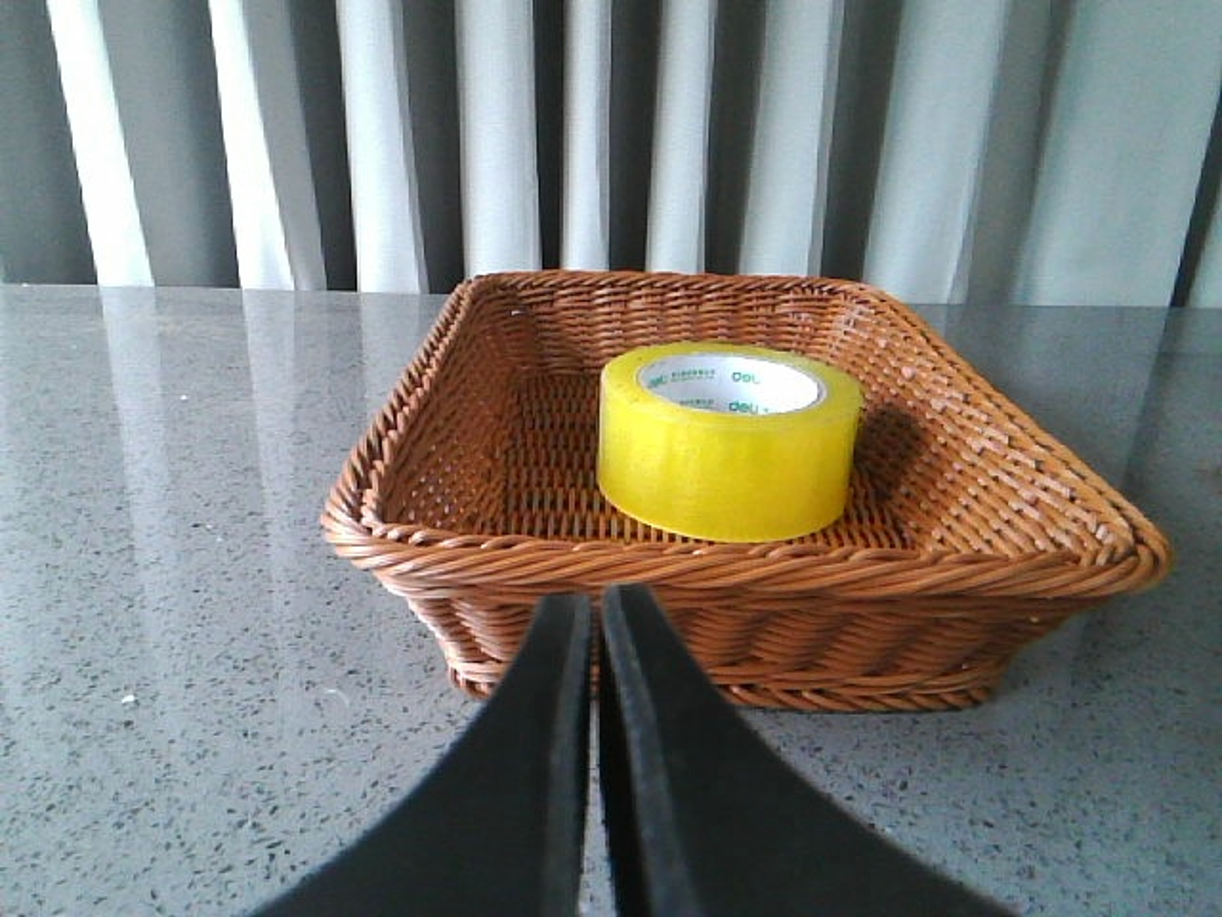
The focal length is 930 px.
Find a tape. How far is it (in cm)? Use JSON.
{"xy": [722, 438], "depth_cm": 35.6}
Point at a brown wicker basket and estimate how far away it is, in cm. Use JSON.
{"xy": [978, 533], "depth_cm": 34.3}
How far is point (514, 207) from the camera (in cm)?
74.8
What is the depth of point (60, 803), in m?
0.255
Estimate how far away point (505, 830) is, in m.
0.066
